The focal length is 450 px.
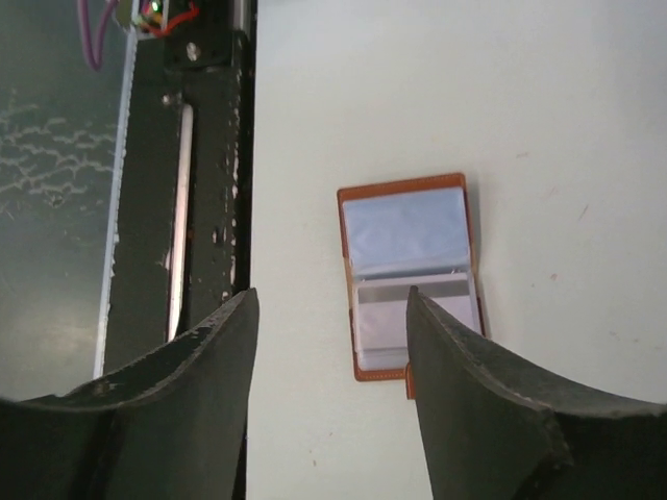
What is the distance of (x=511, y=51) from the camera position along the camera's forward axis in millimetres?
398

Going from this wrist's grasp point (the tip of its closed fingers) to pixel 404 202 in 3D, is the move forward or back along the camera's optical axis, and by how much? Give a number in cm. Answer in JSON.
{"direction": "forward", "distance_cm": 20.2}

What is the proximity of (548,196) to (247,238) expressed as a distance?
0.260 metres

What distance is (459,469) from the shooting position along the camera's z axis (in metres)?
0.090

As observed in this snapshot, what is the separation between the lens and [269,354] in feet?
1.229

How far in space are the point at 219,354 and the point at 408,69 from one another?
0.378m

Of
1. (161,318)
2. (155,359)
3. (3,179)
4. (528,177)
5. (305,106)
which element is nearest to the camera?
(155,359)

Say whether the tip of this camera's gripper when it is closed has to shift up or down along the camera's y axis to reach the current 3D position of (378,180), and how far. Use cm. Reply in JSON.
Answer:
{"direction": "up", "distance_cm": 7.7}

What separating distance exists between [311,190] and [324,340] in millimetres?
132

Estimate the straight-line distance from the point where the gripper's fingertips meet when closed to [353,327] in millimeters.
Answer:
209

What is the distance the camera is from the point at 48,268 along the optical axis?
42.8cm

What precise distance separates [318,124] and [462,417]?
36.4 centimetres

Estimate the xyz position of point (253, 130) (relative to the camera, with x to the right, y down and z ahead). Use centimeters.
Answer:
(-7.8, -11.7, 43.9)

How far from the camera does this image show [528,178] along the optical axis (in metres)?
0.368

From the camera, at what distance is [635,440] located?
4.2cm

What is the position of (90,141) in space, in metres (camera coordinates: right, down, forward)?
(-0.247, -0.110, 0.454)

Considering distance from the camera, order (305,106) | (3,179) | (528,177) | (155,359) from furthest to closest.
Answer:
(3,179) → (305,106) → (528,177) → (155,359)

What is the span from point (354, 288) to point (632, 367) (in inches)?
8.32

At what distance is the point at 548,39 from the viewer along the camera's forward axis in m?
0.394

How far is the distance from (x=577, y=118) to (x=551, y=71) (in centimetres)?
4.9

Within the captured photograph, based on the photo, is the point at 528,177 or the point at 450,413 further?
the point at 528,177

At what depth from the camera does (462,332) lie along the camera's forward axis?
10.6 centimetres

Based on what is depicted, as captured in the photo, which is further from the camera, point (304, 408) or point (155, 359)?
point (304, 408)

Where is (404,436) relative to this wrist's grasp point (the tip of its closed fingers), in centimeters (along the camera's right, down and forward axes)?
(5.5, 12.5, 19.1)

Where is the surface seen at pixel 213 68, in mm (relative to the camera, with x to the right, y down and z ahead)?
(-120, -181, 447)

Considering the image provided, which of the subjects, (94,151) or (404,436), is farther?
(94,151)

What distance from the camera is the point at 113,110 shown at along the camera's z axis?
1.503ft
